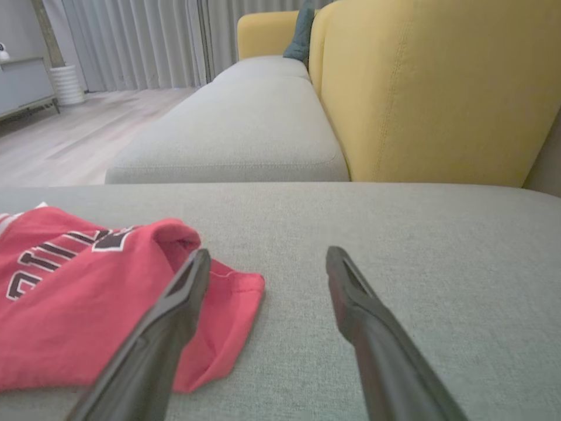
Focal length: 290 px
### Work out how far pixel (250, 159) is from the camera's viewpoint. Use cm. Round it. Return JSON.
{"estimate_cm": 62}

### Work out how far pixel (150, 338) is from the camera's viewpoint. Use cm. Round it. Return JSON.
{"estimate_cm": 7}

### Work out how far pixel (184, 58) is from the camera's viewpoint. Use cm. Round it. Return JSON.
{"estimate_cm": 347}

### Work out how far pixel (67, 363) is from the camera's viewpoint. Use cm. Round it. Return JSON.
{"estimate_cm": 17}

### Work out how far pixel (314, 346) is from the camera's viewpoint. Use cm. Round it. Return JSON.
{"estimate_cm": 20}

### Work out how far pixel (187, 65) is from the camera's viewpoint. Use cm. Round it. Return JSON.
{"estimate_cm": 351}

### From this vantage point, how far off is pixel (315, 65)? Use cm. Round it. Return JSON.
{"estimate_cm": 166}

